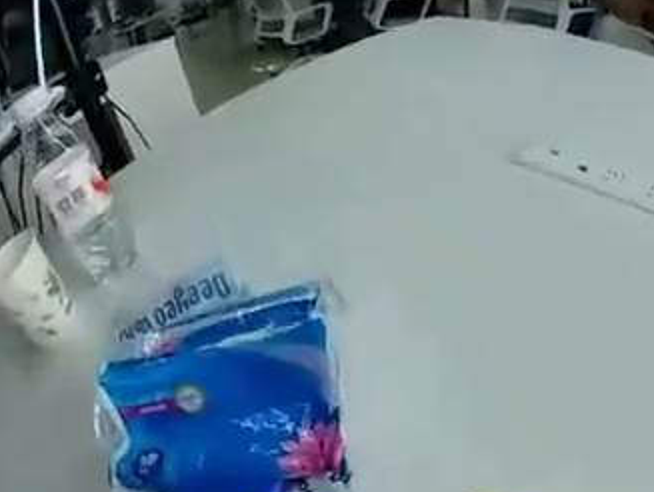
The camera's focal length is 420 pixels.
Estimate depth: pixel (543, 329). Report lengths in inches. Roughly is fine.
About 8 in from the camera.
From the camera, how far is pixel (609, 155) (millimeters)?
It's about 330 mm away.
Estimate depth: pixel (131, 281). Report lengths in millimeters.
328 mm, roughly.
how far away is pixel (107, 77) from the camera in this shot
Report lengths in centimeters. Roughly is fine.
It's roughly 156 cm from the lens.
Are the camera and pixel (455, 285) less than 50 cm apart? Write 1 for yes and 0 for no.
1
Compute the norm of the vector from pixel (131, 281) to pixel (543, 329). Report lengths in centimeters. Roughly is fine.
The distance is about 31 cm.
